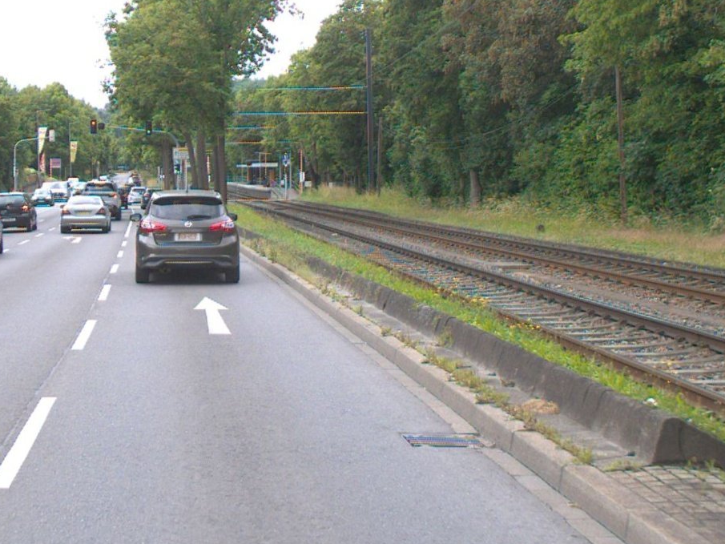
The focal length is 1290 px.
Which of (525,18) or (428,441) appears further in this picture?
(525,18)

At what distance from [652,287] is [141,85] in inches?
1831

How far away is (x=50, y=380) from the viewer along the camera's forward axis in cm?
1046

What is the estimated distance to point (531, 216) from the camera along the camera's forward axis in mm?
45150

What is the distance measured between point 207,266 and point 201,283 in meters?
1.10

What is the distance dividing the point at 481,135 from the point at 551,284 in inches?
1411

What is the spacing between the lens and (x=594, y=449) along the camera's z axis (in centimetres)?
716

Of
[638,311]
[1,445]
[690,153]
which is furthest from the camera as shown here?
[690,153]

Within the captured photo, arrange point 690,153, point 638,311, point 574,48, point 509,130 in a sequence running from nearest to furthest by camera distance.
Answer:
point 638,311 → point 690,153 → point 574,48 → point 509,130

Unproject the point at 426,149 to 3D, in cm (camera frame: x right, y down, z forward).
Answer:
(370, -676, 7561)

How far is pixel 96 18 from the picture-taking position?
62834mm

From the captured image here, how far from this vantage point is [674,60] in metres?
34.5

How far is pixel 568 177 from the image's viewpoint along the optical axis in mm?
45948

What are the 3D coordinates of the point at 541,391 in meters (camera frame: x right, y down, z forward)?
(1.21, 0.78, 9.17)

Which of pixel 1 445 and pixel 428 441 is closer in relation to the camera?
pixel 1 445

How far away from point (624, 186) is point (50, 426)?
32.5 m

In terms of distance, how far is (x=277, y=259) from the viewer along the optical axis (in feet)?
83.3

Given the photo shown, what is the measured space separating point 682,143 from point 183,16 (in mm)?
32847

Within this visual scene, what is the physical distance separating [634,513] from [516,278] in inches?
651

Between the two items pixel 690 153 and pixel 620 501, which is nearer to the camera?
pixel 620 501

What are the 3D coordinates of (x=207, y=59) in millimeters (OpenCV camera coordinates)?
(-7585, -9950, 62978)

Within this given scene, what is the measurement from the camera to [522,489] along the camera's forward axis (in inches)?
277

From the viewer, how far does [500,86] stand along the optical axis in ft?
175
